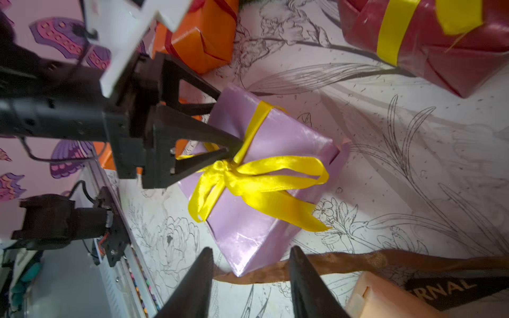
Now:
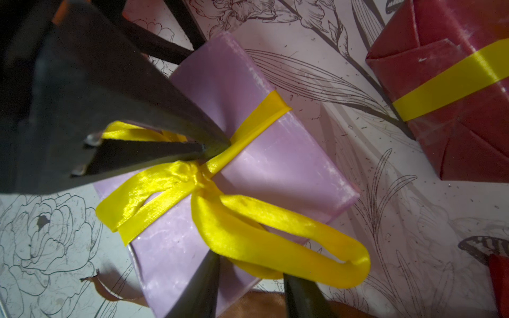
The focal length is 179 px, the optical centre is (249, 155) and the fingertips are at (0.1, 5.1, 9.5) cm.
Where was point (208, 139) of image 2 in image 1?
[227, 143]
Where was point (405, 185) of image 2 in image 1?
[424, 119]
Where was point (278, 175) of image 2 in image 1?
[274, 148]
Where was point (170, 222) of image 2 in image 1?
[223, 200]
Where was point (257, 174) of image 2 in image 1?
[262, 152]
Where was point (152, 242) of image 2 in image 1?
[216, 215]
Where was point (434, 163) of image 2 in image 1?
[444, 86]
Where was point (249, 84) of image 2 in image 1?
[246, 104]
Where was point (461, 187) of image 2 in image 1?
[495, 95]
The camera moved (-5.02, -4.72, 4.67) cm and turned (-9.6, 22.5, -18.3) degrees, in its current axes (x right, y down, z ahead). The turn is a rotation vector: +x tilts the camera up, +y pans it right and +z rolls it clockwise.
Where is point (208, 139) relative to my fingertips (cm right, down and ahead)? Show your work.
Same point in image 1: (227, 143)
Lens distortion: small
Corrected for the turn = (227, 143) rotated by (9.6, -22.5, 18.3) degrees = (158, 89)
Parallax in x = 158 - 208 = -50 px
Pixels from centre = 158 - 249 = -91 px
Depth = (focal length · move right - pixels from centre · move ahead) / parallax = (179 · (-5.02) - (-91) · 4.67) / (-50) = (-898.58 - (-424.97)) / (-50) = -473.61 / (-50) = 9.5 cm
Right of the camera = (x - centre x) · depth / focal length = (208 - 249) · 9.5 / 179 = -2.2 cm
Down from the camera = (y - centre y) · depth / focal length = (139 - 155) · 9.5 / 179 = -0.8 cm
Offset = (right, down, depth) - fingertips = (-2.2, -0.8, 9.5) - (0.1, 5.1, 9.5) = (-2.3, -5.9, 0.0) cm
Would closing now pinch that exact spot? no
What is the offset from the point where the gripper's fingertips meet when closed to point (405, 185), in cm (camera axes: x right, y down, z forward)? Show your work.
Same point in image 1: (424, 119)
Lens distortion: small
Corrected for the turn = (424, 119) rotated by (9.6, -22.5, 18.3) degrees = (329, 135)
Parallax in x = 329 - 405 = -76 px
Pixels from centre = 329 - 249 = 80 px
Depth = (focal length · move right - pixels from centre · move ahead) / parallax = (179 · (-5.02) - 80 · 4.67) / (-76) = (-898.58 - 373.6) / (-76) = -1272.18 / (-76) = 16.7 cm
Right of the camera ≈ 14.6 cm
Down from the camera ≈ 2.6 cm
Offset = (right, down, depth) - fingertips = (14.6, 2.6, 16.7) - (0.1, 5.1, 9.5) = (14.5, -2.5, 7.2) cm
Would closing now pinch that exact spot? no
